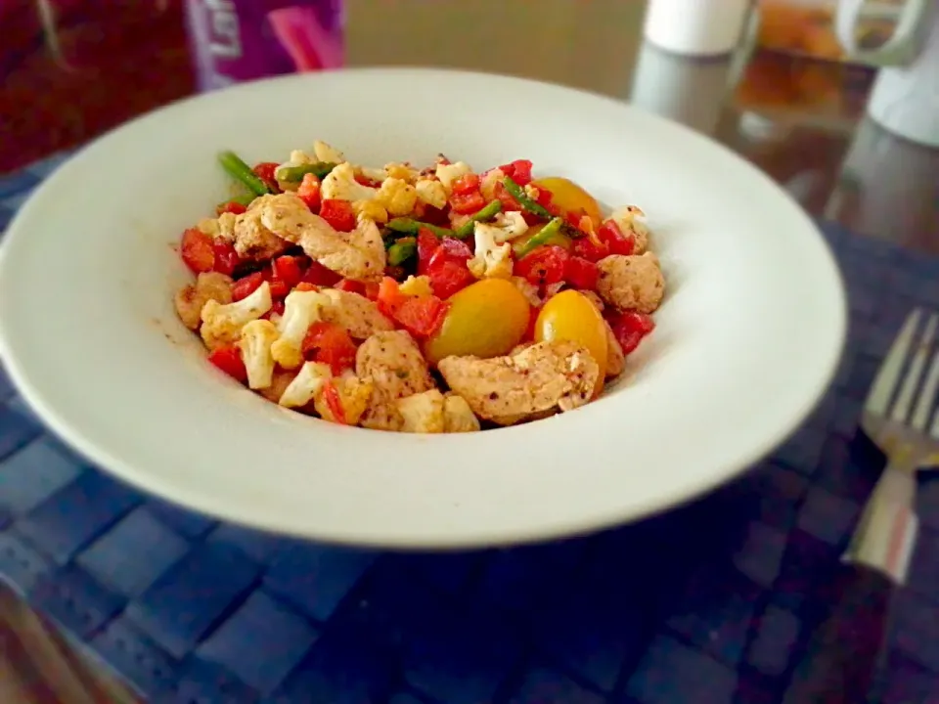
the cauliflower floret at (436,414)-to-fork tine at (891,368) depth gap:
7 centimetres
camera range to the yellow cherry tomato at (574,327):
41 centimetres
distance the mixed vegetable salad at (418,290) to the yellow cherry tomato at (574,327):
5 centimetres
depth to the chicken breast piece at (523,381):
39 centimetres
